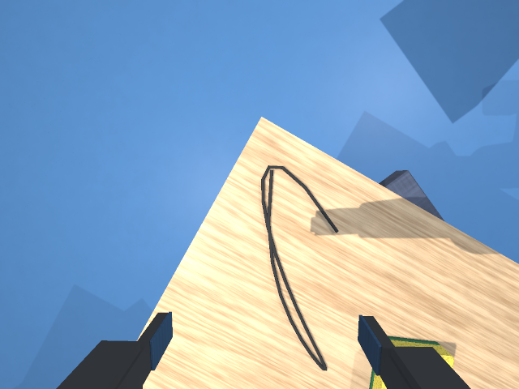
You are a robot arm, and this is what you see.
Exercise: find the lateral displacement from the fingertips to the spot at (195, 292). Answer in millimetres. Approximately 81 mm left.
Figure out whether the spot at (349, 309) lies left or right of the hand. Right!
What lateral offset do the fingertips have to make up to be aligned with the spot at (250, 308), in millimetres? 17 mm left.
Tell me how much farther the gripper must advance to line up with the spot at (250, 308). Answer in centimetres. Approx. 16.1 cm.
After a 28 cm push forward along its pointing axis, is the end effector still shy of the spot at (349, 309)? No
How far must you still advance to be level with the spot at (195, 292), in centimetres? About 16.1 cm along the axis.
